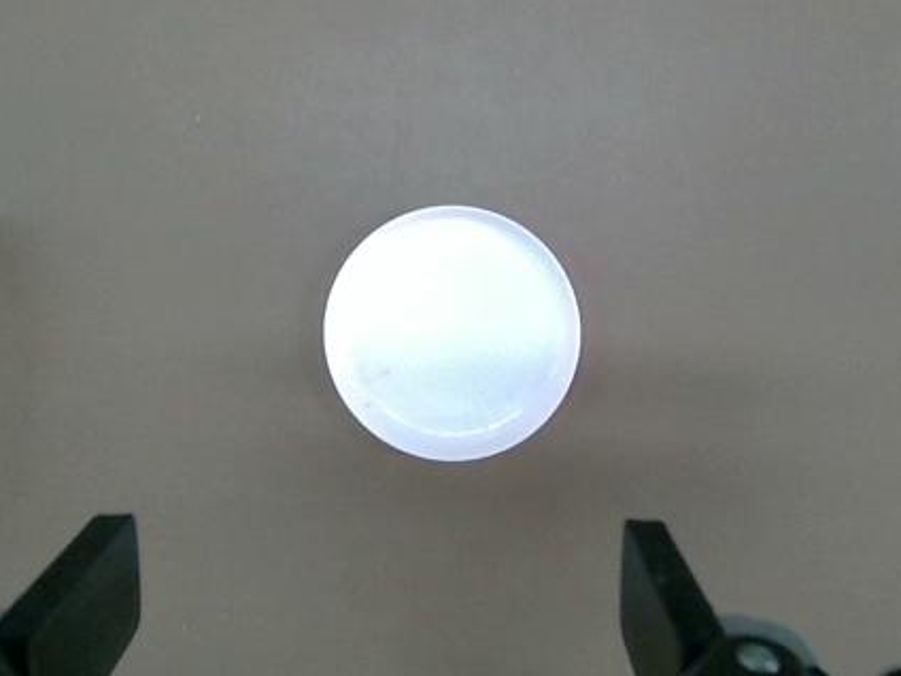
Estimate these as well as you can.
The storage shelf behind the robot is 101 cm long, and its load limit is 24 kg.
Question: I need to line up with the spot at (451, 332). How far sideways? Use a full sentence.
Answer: Lining my fingers up with the spot at (451, 332) takes a sideways move of 2.2 cm to the right.

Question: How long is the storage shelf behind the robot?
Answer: The storage shelf is 101 cm long.

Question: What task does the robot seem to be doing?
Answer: It seems to be lining up to pick up a round white object from a plain surface.

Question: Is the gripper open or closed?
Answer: It is open.

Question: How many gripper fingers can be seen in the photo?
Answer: Two gripper fingers can be seen.

